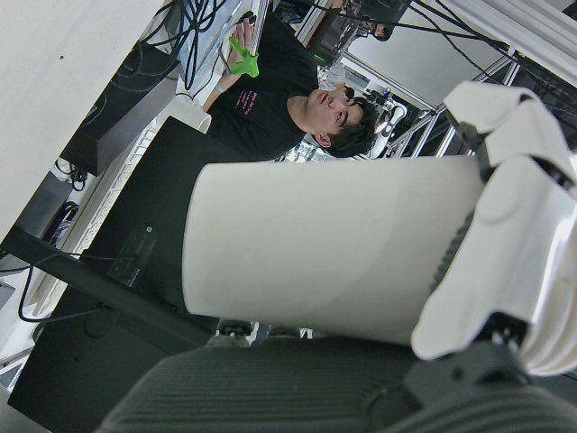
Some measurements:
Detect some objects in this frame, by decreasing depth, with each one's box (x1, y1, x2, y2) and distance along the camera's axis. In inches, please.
green plastic clamp: [229, 36, 259, 78]; 42.1 in
black cable: [55, 161, 87, 192]; 27.1 in
black computer monitor: [9, 117, 249, 433]; 25.4 in
black cable: [115, 41, 143, 79]; 23.0 in

